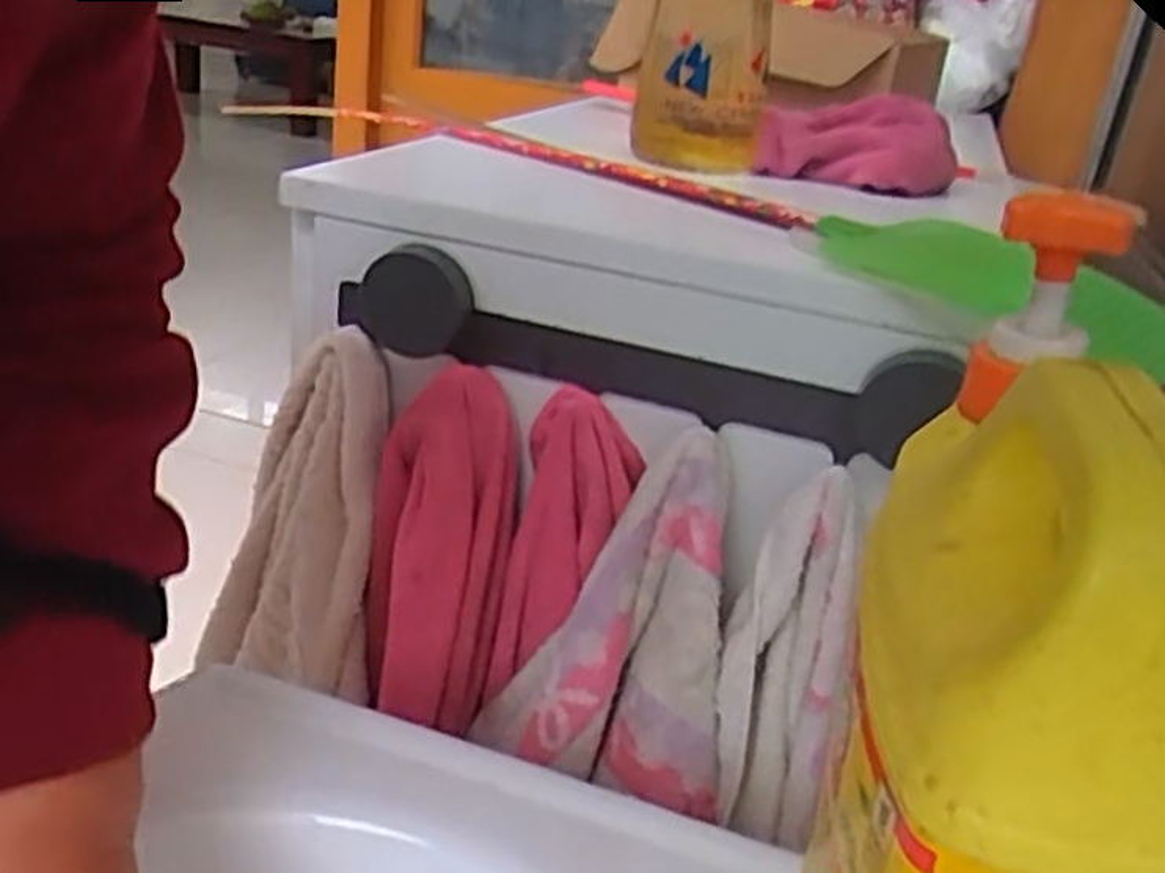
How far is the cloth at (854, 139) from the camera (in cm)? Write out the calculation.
Edge pixels: (759, 129), (956, 155)
Real size ≈ 13.4 cm
Apparent size = √((956 - 759)² + (155 - 129)²) = 199 px
Focal length ≈ 1090 px
Distance from the camera = focal length · real size / apparent size = 1090 · 13.4 / 199 = 73.4 cm
